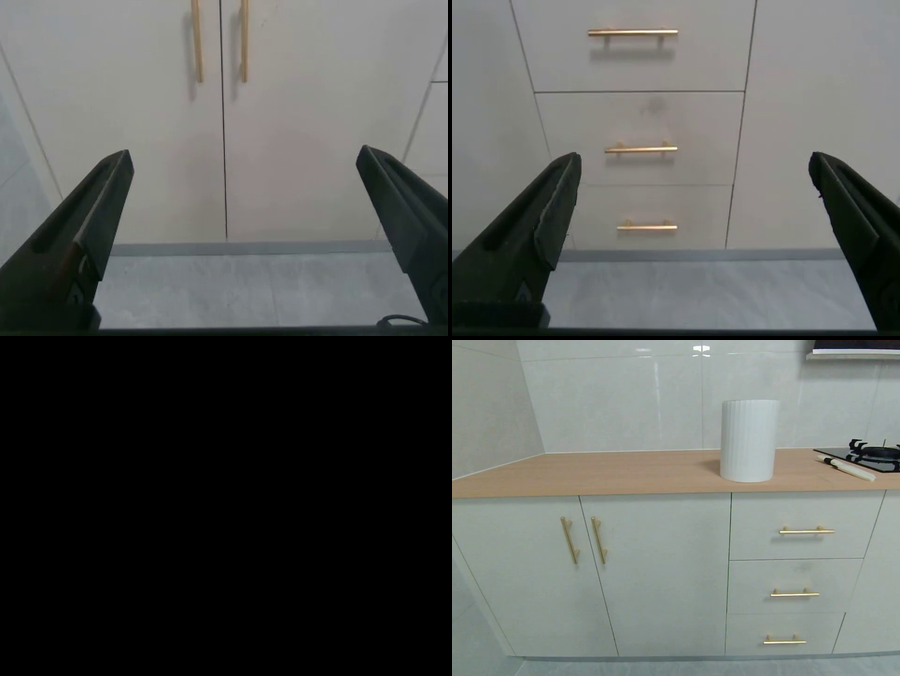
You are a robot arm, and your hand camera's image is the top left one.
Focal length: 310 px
Looking at this photo, is the spot at pixel <120, 43> farther from the camera than the floor at <244, 286>?
Nope.

Depth reading at the spot at pixel <138, 175>?
27.6 inches.

Give the depth of the spot at pixel <294, 129> relative to the camera.
25.1 inches.

Distance of the spot at pixel <287, 246> from the lens?
36.7 inches.

depth from camera for the spot at pixel <361, 56>
21.8 inches.

